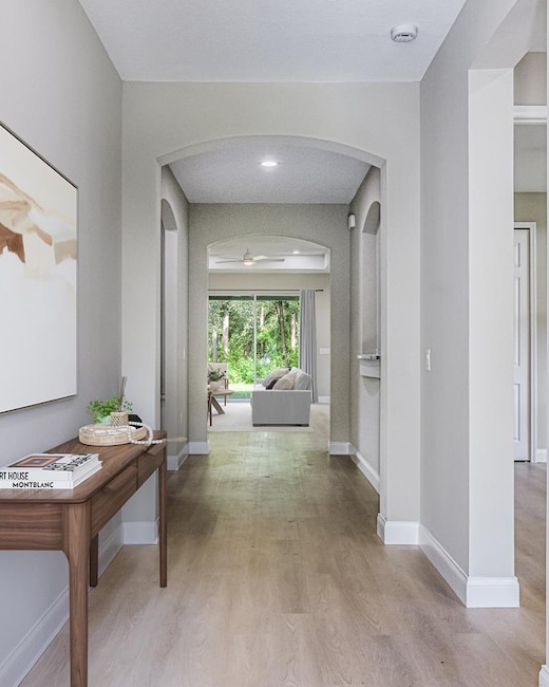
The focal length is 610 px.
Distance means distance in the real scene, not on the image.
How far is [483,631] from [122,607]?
4.99 ft

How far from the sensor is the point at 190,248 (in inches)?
264

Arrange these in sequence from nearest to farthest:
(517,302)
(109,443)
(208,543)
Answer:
(109,443) < (208,543) < (517,302)

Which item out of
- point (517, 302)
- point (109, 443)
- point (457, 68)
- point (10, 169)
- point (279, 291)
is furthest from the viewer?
point (279, 291)

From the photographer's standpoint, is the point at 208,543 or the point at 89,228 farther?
the point at 208,543

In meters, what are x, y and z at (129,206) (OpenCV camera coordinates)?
(-0.85, -0.80, 3.60)

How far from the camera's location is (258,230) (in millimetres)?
6632

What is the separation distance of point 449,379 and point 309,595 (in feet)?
4.06

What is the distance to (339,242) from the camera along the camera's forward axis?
6.77 metres

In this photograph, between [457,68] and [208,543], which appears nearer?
[457,68]

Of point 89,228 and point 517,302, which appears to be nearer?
point 89,228

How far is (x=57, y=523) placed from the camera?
159cm

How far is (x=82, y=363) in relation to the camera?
2.81m

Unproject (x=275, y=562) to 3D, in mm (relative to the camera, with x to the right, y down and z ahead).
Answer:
(3, 1172, 3214)

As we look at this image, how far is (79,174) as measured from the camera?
2.79m

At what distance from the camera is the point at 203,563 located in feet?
10.5

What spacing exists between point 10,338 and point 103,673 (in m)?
1.20

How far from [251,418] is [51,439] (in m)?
7.32

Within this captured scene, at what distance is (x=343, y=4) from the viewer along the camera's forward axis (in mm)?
2829

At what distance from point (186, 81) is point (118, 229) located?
3.13 ft

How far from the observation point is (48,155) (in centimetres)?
238

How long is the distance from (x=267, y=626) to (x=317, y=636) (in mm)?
218

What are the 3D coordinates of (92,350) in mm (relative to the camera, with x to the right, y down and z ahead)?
(-888, 35, 2965)
